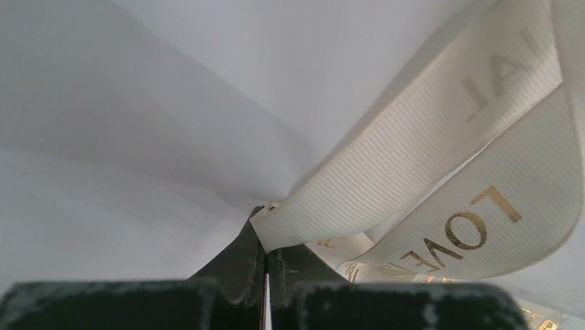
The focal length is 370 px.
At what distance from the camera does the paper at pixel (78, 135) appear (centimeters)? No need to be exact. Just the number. 17
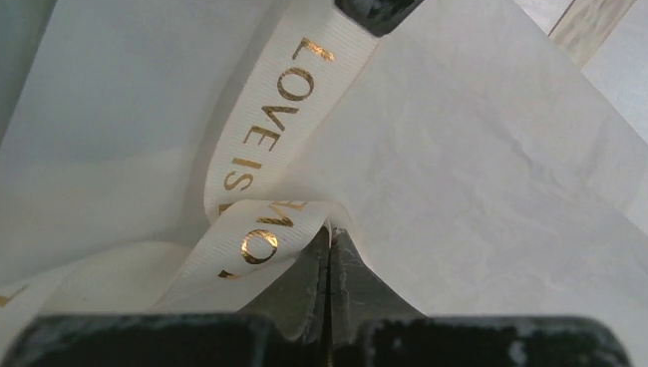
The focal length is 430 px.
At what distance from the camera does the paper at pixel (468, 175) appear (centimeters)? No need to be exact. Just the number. 21
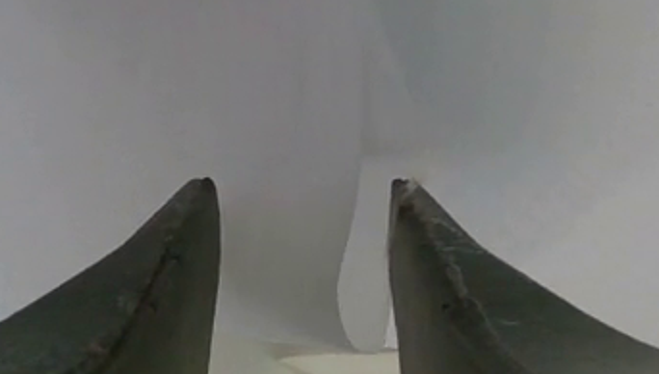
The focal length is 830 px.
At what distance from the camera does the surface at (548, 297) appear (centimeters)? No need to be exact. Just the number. 9
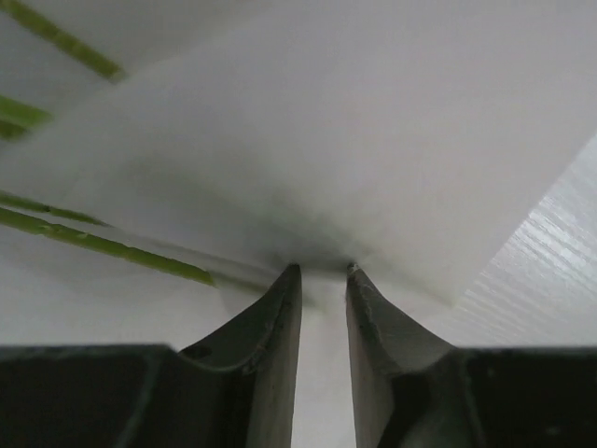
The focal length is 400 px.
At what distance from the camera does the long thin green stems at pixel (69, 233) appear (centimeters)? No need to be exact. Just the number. 13
